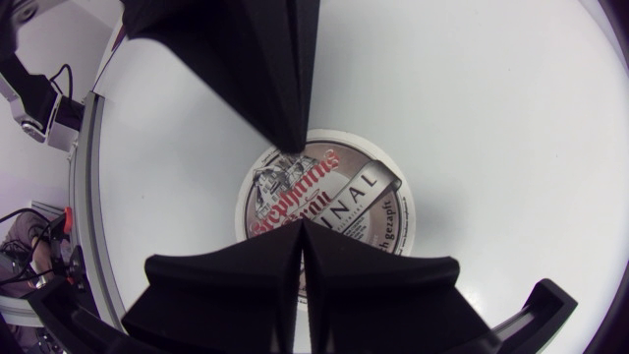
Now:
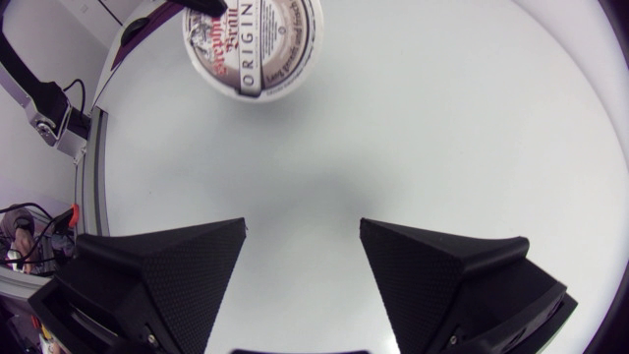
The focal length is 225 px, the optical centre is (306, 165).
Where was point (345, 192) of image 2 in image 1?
[425, 213]
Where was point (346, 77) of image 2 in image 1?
[411, 36]
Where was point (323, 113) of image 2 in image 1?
[386, 85]
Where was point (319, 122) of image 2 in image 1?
[382, 99]
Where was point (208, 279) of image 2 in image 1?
on the gripper
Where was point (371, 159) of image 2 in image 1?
[460, 162]
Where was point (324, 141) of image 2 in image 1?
[392, 129]
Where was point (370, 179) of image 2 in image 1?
[459, 193]
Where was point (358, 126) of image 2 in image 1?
[439, 108]
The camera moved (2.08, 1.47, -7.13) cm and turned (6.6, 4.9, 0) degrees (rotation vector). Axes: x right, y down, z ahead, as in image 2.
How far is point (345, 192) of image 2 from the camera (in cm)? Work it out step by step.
Match in image 1: (425, 213)
Lens distortion: too large to triangulate
Depth by eye ≈ 17.2 cm
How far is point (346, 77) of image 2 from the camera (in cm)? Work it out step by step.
Match in image 1: (411, 36)
Lens distortion: too large to triangulate
Depth by eye ≈ 20.9 cm
